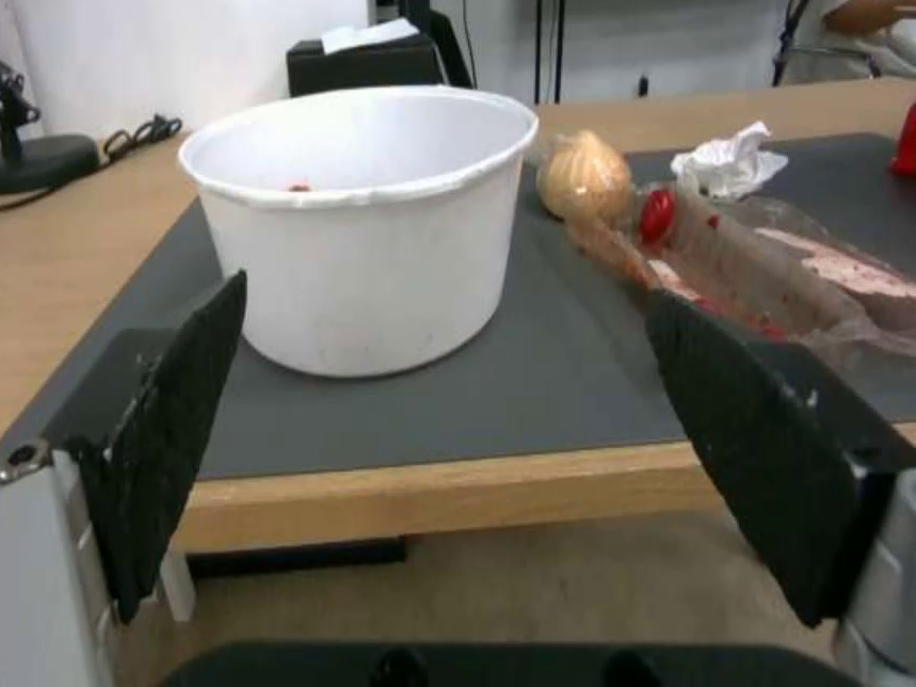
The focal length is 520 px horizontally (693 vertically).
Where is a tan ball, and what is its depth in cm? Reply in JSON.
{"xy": [587, 176], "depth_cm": 44.1}
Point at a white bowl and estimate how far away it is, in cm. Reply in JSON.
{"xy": [378, 267], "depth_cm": 27.0}
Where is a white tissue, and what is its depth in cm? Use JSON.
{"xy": [729, 168], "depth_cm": 45.0}
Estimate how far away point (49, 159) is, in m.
0.645
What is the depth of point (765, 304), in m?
0.319
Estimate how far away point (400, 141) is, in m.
0.445
